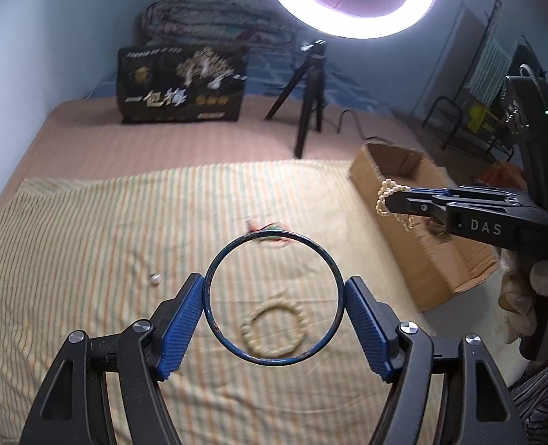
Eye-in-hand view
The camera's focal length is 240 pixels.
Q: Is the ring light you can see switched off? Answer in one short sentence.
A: No, the ring light is switched on.
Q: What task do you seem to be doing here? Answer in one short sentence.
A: I seem to be picking up and sorting small pieces of jewellery.
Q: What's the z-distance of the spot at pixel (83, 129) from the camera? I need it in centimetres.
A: Around 32.7 cm
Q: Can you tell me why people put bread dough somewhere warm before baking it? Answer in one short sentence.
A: Warmth helps the yeast make gas, so the dough rises.
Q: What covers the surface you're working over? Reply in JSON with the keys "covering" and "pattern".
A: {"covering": "cloth", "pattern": "striped"}
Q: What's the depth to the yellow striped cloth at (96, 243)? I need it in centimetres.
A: Around 21.4 cm
